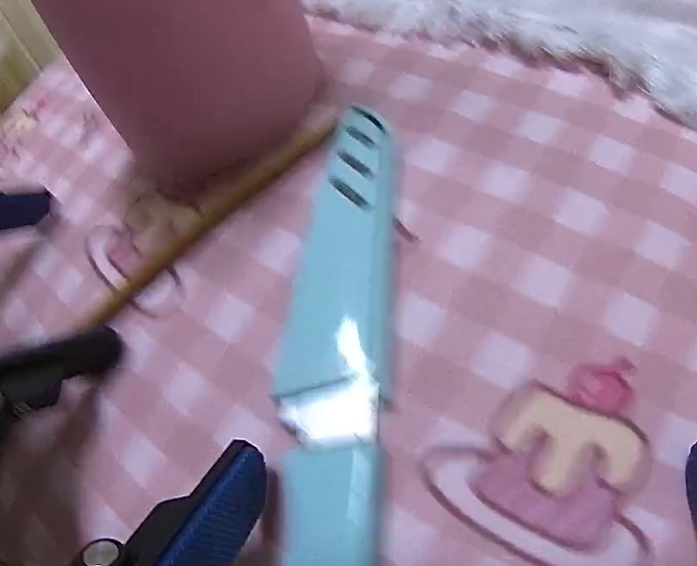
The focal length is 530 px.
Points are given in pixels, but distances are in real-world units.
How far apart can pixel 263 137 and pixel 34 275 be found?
0.356ft

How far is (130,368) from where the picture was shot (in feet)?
0.497

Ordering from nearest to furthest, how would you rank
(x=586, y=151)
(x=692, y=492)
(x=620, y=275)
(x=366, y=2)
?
(x=692, y=492) → (x=620, y=275) → (x=586, y=151) → (x=366, y=2)

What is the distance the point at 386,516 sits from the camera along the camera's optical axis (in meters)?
0.113

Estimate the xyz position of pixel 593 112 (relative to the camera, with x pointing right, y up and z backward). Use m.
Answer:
(0.076, 0.056, -0.150)

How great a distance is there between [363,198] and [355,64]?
70mm

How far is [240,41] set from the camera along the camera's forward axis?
145 mm

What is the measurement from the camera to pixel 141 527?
8.4 cm

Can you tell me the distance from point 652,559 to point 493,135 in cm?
12.7

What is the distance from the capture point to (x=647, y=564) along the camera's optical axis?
0.295 ft

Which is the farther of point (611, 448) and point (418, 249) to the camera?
point (418, 249)

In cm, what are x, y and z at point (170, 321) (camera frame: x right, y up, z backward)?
(-5.5, -1.1, -15.5)

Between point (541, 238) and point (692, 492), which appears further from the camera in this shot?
point (541, 238)

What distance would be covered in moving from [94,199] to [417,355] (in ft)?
0.481

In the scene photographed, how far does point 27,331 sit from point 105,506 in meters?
0.078

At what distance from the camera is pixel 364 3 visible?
0.663 ft

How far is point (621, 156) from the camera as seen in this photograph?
0.140 metres

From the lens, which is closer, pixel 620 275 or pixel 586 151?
pixel 620 275

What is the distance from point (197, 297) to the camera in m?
0.156

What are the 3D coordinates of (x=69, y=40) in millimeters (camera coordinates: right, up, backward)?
(-87, 69, -129)

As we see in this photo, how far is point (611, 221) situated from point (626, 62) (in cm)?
6.5

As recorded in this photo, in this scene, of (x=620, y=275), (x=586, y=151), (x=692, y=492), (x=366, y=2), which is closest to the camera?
(x=692, y=492)

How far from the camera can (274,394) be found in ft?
0.432
